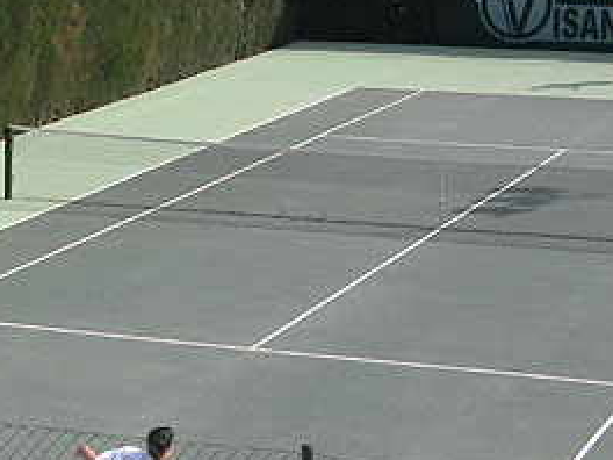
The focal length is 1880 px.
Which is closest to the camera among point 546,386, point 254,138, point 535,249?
point 546,386

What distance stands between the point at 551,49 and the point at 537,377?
20492 millimetres

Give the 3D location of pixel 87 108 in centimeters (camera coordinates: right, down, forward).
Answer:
(-354, -197, 3025)

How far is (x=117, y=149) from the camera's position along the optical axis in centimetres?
2723

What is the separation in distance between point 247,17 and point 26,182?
1155 centimetres

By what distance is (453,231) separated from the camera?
22153 mm

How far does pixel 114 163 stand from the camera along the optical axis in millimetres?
26279

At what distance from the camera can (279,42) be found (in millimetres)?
37563

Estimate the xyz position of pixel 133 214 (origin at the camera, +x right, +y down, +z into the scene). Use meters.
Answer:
(-2.14, -0.19, 23.15)

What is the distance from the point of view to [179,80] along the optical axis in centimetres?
3330

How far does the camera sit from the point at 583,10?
3621 cm

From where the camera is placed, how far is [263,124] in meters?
29.1

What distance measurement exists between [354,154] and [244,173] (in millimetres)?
1553

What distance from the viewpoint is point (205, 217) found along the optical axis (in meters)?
23.0

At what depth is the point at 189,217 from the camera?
23.0m

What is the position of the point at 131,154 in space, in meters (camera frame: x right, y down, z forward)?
(-2.51, -1.08, 26.82)

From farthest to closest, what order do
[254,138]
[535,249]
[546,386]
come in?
1. [254,138]
2. [535,249]
3. [546,386]

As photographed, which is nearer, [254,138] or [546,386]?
[546,386]

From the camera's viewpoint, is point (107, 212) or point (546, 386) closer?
point (546, 386)

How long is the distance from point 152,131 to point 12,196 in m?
4.60

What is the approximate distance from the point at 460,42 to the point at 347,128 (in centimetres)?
939

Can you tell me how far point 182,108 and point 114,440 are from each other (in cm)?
1617
